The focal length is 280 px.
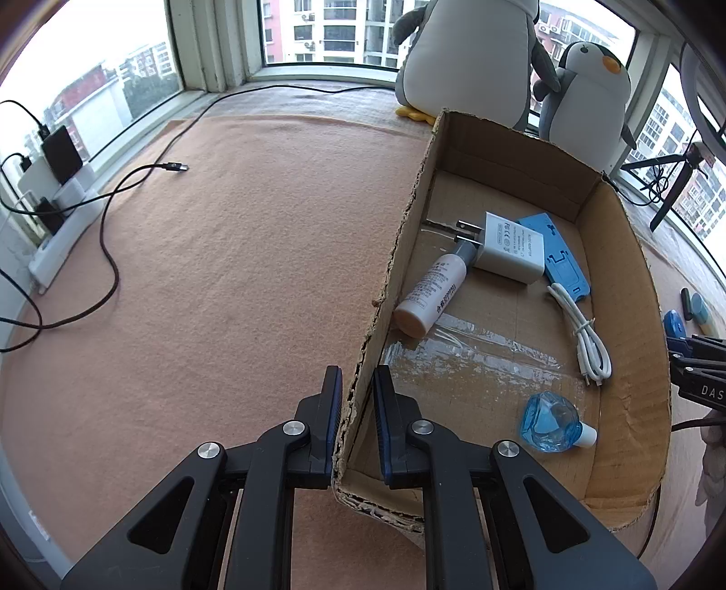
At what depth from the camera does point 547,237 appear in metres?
0.179

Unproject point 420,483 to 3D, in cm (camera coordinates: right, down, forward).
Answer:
(1.8, 5.1, 6.6)

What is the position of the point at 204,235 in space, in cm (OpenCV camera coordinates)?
(-11.6, -5.0, 18.5)

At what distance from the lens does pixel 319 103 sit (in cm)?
31.7

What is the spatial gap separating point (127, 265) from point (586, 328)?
1.126ft

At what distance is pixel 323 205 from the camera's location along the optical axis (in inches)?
7.91

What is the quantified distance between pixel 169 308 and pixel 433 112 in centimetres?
34.5

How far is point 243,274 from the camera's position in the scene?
0.169m

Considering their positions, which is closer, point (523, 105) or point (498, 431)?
point (498, 431)

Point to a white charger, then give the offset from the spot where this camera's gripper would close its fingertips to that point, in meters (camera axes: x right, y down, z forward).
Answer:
[510,247], offset (0.096, -0.069, 0.024)

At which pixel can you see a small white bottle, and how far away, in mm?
[431,290], 138 mm

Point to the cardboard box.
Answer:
(635, 317)

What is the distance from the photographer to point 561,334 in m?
0.151

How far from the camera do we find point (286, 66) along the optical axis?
0.374 metres

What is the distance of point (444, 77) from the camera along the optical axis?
235 mm

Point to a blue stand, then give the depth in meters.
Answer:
[558,253], 0.174 meters

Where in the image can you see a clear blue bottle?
[549, 419]

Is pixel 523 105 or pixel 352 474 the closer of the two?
pixel 352 474

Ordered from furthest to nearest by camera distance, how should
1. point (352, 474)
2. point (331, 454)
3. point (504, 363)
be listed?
1. point (504, 363)
2. point (352, 474)
3. point (331, 454)

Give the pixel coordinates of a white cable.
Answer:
(585, 336)

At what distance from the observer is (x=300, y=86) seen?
349mm

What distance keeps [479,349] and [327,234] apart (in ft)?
0.401
